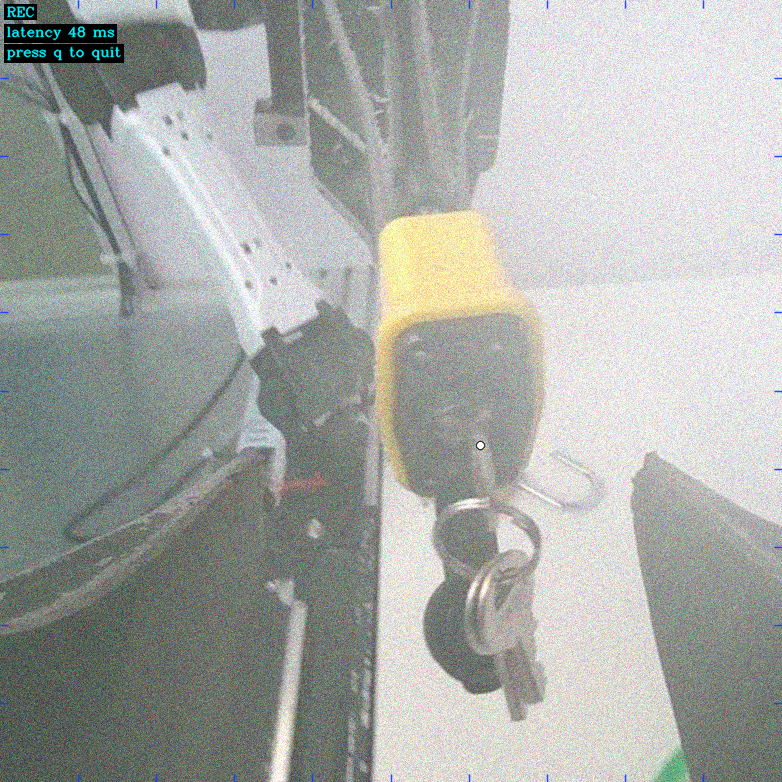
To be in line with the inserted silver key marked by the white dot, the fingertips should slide 0.5 cm to the right.
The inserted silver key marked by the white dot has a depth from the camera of 11.8 cm.
